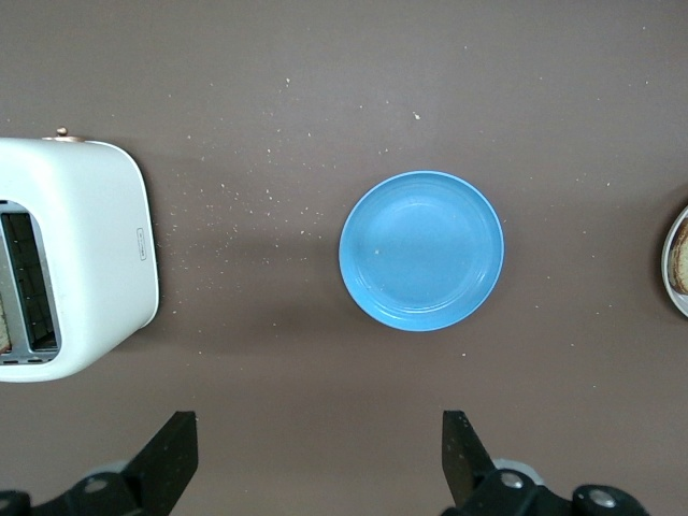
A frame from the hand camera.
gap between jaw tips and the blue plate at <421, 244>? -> 376mm.
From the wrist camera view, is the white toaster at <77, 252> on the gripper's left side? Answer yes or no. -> Yes.
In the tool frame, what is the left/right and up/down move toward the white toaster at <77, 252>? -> 230mm left, 53mm up.
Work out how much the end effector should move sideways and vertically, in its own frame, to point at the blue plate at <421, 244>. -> 102mm right, 53mm up.
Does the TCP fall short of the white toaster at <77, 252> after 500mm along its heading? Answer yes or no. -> No.
